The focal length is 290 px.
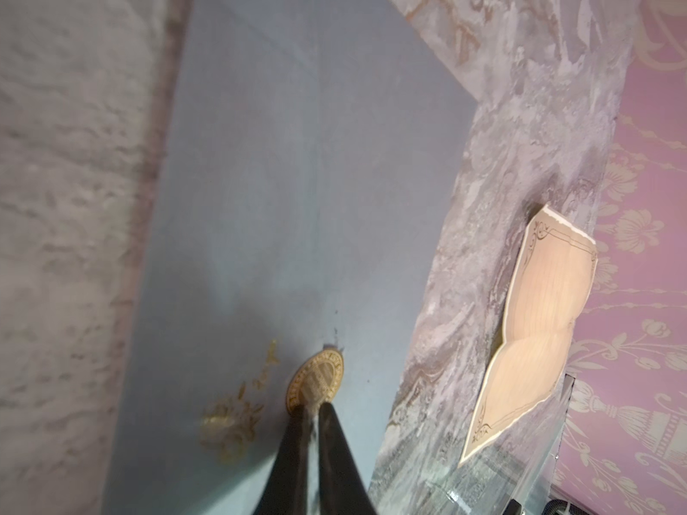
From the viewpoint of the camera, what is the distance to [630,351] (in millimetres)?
442

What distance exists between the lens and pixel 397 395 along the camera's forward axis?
0.459 ft

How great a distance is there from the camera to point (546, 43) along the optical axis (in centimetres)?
16.3

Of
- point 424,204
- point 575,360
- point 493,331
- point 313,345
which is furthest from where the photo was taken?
point 575,360

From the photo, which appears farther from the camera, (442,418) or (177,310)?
(442,418)

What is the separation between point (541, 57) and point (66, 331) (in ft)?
0.73

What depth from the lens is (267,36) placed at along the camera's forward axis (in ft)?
0.21

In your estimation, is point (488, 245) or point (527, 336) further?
point (527, 336)

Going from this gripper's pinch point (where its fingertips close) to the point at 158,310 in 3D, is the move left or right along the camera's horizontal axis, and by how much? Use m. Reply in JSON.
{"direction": "left", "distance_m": 0.030}

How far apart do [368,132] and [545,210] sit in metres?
0.19

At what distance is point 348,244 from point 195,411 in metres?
0.06

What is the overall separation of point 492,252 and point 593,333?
41.3cm

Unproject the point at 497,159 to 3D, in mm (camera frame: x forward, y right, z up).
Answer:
(155, 77, 47)

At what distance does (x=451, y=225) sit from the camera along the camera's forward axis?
137 mm

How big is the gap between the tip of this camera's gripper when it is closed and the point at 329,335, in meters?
0.03

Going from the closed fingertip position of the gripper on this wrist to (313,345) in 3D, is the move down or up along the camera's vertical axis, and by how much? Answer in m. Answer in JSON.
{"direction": "up", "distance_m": 0.023}

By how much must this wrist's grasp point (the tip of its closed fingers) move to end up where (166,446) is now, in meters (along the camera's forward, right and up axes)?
(-0.028, -0.033, 0.006)

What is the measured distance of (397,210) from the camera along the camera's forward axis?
108 mm

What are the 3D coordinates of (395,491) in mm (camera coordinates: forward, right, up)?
(162, 27, -118)

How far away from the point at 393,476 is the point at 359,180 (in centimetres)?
14.7

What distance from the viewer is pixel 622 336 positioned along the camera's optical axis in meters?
0.44

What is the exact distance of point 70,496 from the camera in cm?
5.6

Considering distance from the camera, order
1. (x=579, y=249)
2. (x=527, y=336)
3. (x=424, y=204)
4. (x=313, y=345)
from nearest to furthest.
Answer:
(x=313, y=345)
(x=424, y=204)
(x=527, y=336)
(x=579, y=249)

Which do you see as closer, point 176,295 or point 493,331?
point 176,295

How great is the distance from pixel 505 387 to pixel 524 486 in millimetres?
285

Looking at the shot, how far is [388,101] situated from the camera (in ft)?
0.30

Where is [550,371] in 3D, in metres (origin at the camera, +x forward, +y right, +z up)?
(0.343, 0.223, -0.116)
